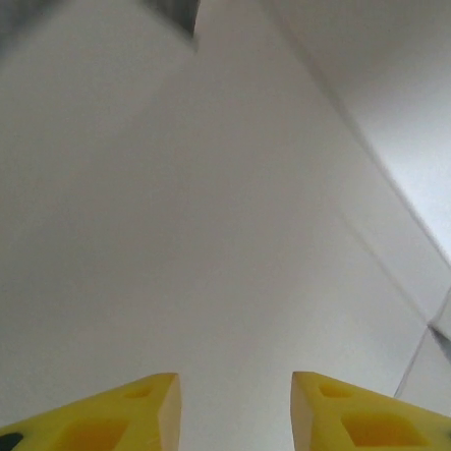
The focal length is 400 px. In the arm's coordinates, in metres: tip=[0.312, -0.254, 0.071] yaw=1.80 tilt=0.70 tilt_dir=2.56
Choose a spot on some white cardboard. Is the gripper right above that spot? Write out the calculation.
White cardboard: at (164, 224)
Spot straight below the gripper: (150, 345)
Gap right in the picture ~ 0.004 m
Gap up in the picture ~ 0.044 m
Picture right, in the arm's axes = (cos(yaw), sin(yaw)) = (cos(1.80), sin(1.80)) = (-0.227, 0.974)
Picture up, in the arm's axes = (-sin(yaw), cos(yaw)) = (-0.974, -0.227)
Move = gap right * picture right + gap up * picture up = 0.004 * (-0.227, 0.974) + 0.044 * (-0.974, -0.227) = (-0.044, -0.006) m
Target = tip + move = (0.312, -0.254) + (-0.044, -0.006) = (0.268, -0.260) m
Length of the move = sqrt((-0.044)**2 + (-0.006)**2) = 0.044 m
Lined up (within 0.02 m)? 0.044 >= 0.02, so no
